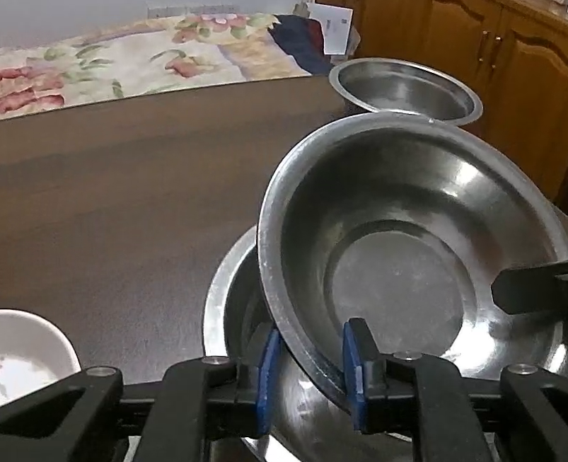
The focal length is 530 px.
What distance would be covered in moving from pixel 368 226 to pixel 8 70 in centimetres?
126.5

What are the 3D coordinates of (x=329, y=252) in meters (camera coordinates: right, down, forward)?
(0.018, 0.008, 0.205)

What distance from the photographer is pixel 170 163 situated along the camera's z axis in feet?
1.243

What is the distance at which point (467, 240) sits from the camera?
217 millimetres

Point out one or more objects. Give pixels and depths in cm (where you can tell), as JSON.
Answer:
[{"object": "shallow steel bowl", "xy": [404, 231], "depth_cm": 21.9}, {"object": "dark wooden table", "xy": [30, 203], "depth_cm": 32.6}, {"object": "floral cover", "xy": [30, 74], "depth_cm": 114.2}, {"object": "larger steel bowl", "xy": [234, 287]}, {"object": "deeper steel bowl", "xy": [404, 91], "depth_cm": 47.1}, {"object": "wooden cabinet", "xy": [489, 32], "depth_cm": 142.3}]

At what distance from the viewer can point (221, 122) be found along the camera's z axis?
1.422 ft

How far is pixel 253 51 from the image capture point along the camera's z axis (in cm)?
134.4

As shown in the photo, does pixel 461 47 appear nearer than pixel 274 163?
No

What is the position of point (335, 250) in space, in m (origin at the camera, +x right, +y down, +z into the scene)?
(0.020, 0.008, 0.207)

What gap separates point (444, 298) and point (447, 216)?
0.119ft

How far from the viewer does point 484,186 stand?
213 mm

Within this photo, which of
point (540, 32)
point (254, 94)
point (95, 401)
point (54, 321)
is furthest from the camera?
point (540, 32)

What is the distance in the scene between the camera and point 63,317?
255mm

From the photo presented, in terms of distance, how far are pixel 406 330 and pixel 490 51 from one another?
148.0 cm

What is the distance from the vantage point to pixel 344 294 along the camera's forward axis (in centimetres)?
20.0

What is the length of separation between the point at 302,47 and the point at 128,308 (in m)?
1.276

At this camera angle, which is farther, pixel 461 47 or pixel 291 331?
pixel 461 47

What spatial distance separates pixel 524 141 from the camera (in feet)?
4.593
